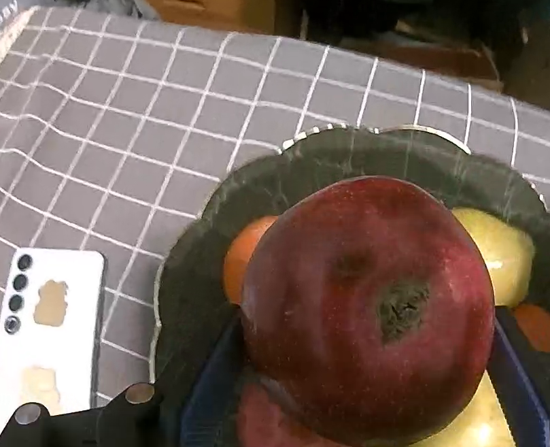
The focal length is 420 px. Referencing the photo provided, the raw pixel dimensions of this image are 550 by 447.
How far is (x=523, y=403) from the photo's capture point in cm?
7.1

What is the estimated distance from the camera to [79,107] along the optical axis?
31.2 centimetres

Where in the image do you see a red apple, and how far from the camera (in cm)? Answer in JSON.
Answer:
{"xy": [369, 310], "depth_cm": 8.0}

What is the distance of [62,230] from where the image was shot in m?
0.273

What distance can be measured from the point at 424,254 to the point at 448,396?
33mm

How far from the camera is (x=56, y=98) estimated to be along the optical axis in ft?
1.026

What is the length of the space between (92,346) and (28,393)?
0.056m

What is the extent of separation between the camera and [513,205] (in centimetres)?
22.7

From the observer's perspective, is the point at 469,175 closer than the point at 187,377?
No

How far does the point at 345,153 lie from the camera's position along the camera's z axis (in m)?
0.256

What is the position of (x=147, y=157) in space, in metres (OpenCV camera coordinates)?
(-0.096, -0.047, 0.298)

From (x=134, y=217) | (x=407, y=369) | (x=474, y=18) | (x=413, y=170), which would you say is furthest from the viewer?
(x=474, y=18)

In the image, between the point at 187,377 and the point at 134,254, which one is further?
the point at 134,254

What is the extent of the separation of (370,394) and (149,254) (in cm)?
21.6

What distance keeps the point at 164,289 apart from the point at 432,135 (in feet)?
0.601

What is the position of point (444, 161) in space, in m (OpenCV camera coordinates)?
(0.106, -0.039, 0.245)

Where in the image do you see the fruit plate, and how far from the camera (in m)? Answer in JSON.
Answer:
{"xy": [366, 157], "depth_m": 0.256}

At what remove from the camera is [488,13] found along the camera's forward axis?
68.3cm

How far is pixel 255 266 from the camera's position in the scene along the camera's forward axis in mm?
97
